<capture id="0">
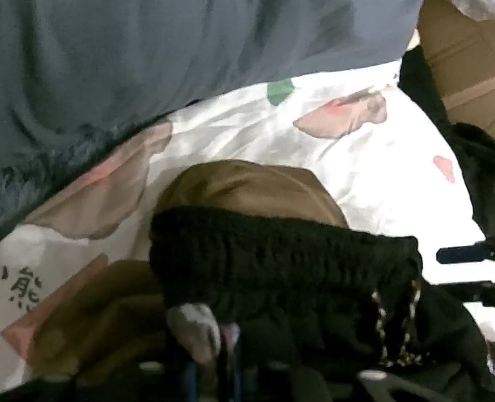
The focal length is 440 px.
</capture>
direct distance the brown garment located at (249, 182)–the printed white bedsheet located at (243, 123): 137 millimeters.
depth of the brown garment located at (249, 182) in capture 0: 325 millimeters.
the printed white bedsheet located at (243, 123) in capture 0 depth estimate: 445 millimeters.
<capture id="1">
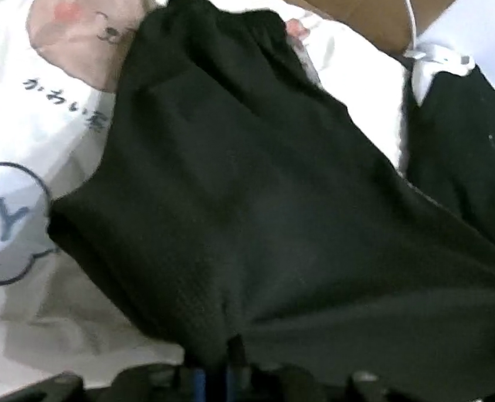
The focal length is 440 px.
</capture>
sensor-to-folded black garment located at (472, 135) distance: 579 millimeters.
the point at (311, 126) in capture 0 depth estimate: 517 millimeters.
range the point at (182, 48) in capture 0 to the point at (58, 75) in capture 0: 99 millimeters.
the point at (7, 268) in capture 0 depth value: 222 millimeters.
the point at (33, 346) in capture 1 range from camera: 283 millimeters.
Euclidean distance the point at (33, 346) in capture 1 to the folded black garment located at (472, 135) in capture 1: 612 millimeters.
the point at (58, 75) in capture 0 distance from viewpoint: 219 millimeters.
